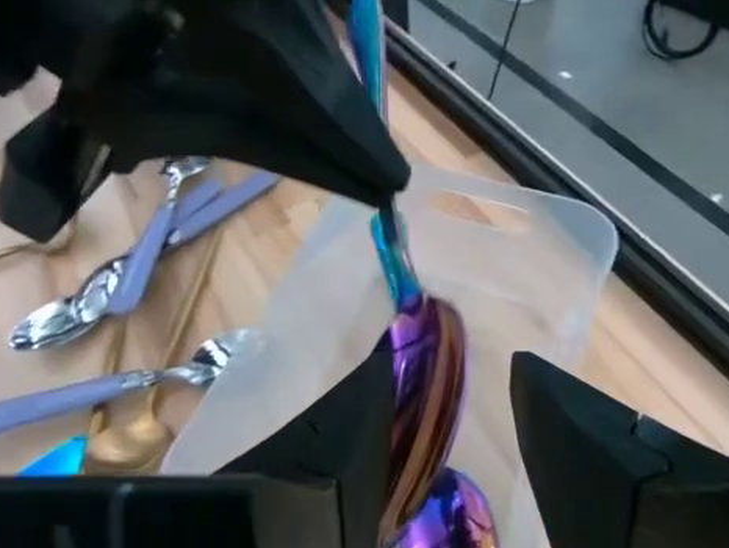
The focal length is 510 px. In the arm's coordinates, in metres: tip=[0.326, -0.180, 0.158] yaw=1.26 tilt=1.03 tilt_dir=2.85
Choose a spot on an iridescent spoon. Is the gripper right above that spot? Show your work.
Iridescent spoon: at (451, 536)
Spot straight below the gripper: (459, 399)
Error right in the image ≈ 0.001 m
Error up in the image ≈ -0.004 m
Image right, in the arm's axes = (cos(yaw), sin(yaw)) = (cos(1.26), sin(1.26)) = (0.306, 0.952)
Image up, in the arm's axes = (-sin(yaw), cos(yaw)) = (-0.952, 0.306)
Move = error right · image right + error up · image up = 0.001 · (0.306, 0.952) + (-0.004) · (-0.952, 0.306) = (0.004, 0.000) m
Target = tip + move = (0.326, -0.180) + (0.004, 0.000) = (0.330, -0.180) m
Distance to move = √(0.004² + 0.000²) = 0.004 m
Lined up (within 0.02 m)? 0.004 < 0.02, so yes
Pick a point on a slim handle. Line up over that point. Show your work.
Slim handle: at (30, 407)
Spot straight below the gripper: (459, 399)
Error right in the image ≈ -0.214 m
Error up in the image ≈ 0.056 m
Image right, in the arm's axes = (cos(yaw), sin(yaw)) = (cos(1.26), sin(1.26)) = (0.306, 0.952)
Image up, in the arm's axes = (-sin(yaw), cos(yaw)) = (-0.952, 0.306)
Move = error right · image right + error up · image up = -0.214 · (0.306, 0.952) + 0.056 · (-0.952, 0.306) = (-0.119, -0.187) m
Target = tip + move = (0.326, -0.180) + (-0.119, -0.187) = (0.207, -0.367) m
Distance to move = √((-0.119)² + (-0.187)²) = 0.222 m
Lined up to begin with (within 0.02 m)? 0.222 ≥ 0.02, so no
